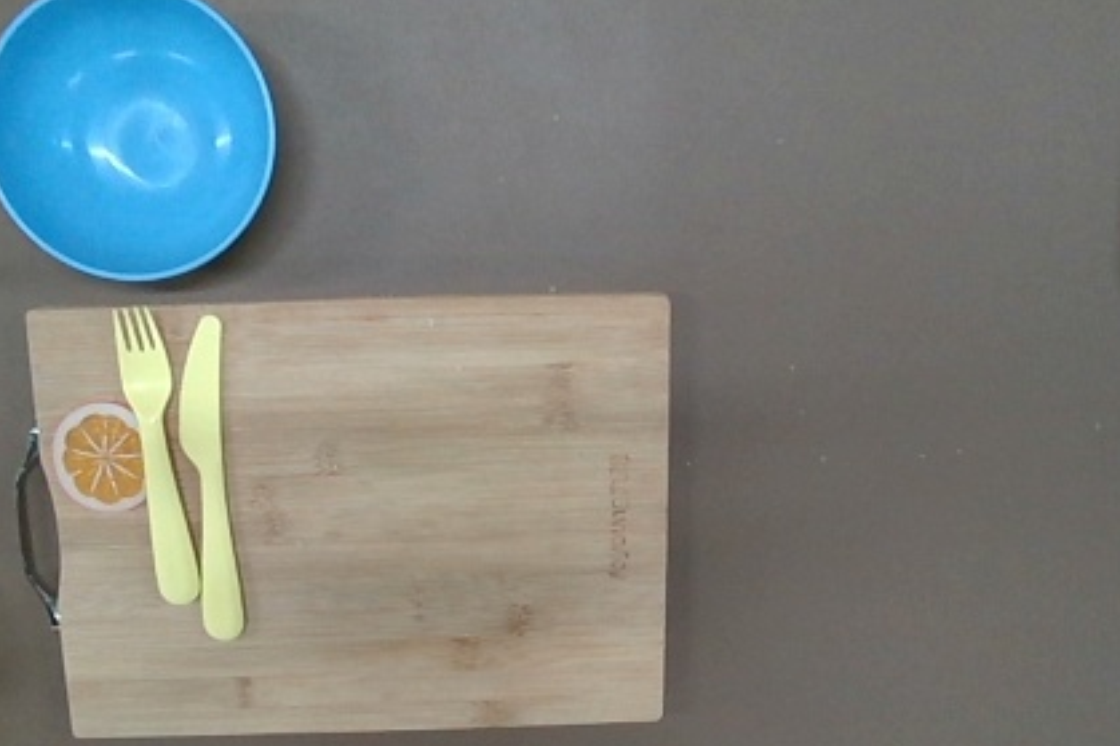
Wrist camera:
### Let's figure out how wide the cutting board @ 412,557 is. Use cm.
Something like 32.6 cm.

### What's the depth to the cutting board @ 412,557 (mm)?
Depth: 561 mm.

